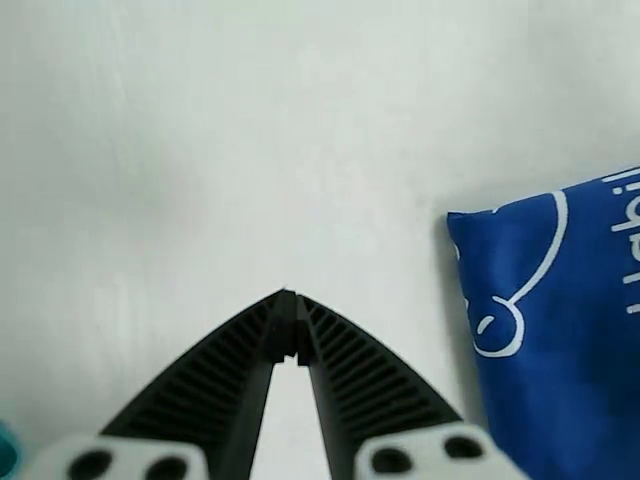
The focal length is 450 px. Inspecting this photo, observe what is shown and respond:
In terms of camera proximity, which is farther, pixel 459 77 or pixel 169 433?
pixel 459 77

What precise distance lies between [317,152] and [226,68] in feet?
0.161

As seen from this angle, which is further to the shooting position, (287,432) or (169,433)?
(287,432)

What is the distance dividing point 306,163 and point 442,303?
83 millimetres

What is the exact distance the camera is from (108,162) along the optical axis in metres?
0.189

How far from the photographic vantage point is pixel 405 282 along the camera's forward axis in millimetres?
193

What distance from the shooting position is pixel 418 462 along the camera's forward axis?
72 mm

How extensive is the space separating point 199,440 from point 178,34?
156mm

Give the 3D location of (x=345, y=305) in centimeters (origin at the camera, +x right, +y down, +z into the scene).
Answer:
(1.5, 3.1, 19.7)

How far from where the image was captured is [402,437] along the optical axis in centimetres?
7.7

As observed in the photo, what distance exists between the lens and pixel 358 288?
7.68 inches

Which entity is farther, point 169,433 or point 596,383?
point 596,383

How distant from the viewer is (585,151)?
0.593 feet

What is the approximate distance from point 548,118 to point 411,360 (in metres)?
0.114

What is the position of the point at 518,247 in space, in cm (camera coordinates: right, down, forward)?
(8.6, 0.6, 18.8)

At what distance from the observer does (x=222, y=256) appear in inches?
7.64

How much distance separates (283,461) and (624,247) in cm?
17.5

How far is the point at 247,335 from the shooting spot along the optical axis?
10.9cm

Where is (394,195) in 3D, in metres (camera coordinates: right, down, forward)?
(0.035, -0.016, 0.188)

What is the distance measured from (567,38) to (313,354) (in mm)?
157

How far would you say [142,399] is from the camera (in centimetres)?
8.7
